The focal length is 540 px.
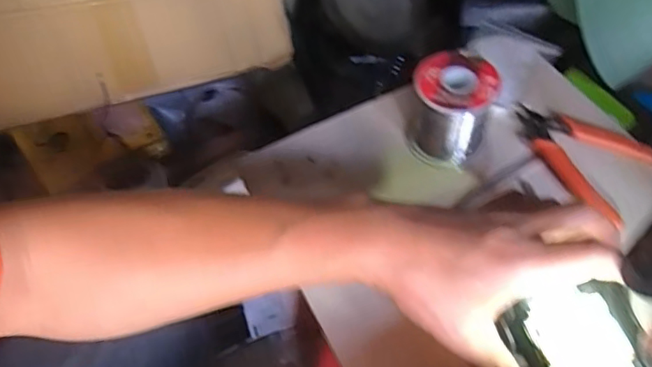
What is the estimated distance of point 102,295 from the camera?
12.78 inches

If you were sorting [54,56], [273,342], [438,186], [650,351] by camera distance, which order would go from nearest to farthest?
1. [650,351]
2. [438,186]
3. [54,56]
4. [273,342]

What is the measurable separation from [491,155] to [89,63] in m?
0.469

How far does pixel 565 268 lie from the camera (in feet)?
0.969

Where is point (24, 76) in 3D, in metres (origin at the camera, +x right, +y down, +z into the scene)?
(-0.339, -0.121, 0.604)

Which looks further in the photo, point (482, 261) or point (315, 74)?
point (315, 74)

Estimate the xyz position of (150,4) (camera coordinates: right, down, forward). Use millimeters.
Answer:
(-213, -218, 651)

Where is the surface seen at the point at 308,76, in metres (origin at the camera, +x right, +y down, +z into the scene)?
(-0.032, -0.190, 0.952)

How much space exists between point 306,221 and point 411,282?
0.228 ft

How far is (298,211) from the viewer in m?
0.319

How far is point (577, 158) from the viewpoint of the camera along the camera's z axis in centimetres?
42.8

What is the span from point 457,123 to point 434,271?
0.151 metres

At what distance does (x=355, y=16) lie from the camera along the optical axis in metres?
0.875

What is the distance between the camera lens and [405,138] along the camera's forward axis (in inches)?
17.95

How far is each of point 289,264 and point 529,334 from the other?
0.154m

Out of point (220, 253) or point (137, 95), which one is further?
point (137, 95)

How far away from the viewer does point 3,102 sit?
23.82 inches

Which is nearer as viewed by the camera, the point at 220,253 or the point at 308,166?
the point at 220,253

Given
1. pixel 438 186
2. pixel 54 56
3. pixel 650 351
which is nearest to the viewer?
pixel 650 351

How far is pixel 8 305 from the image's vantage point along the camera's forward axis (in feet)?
1.041

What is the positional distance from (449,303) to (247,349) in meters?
0.594

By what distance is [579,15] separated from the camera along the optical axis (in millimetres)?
725

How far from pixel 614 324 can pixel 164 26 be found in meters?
0.573
